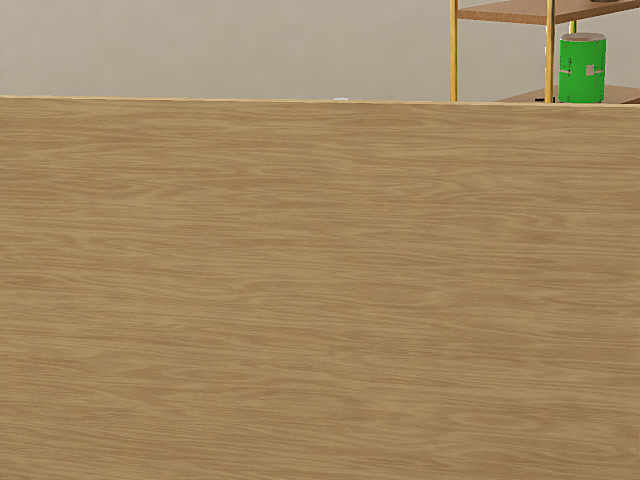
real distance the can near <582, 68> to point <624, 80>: 3.02 metres
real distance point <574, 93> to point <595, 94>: 0.03 metres
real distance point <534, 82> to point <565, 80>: 3.13 metres
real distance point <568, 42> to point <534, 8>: 0.10 metres
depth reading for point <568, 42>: 1.87 metres
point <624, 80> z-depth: 4.75 metres
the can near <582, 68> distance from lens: 1.87 metres
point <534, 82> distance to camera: 4.95 metres
